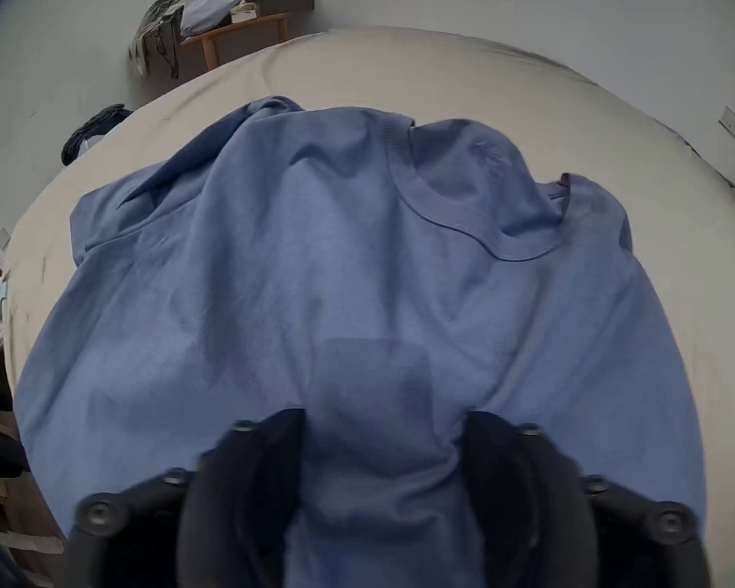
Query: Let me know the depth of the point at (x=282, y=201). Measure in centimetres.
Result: Looks like 14.8 cm.
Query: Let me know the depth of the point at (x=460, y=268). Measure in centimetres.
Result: Looks like 13.1 cm.
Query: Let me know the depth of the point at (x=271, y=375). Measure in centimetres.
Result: Looks like 11.3 cm.
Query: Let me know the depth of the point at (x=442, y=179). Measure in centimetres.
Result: Looks like 15.2 cm.
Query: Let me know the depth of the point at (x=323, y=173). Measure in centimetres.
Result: Looks like 15.2 cm.
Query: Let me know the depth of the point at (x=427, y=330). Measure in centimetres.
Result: Looks like 12.0 cm.
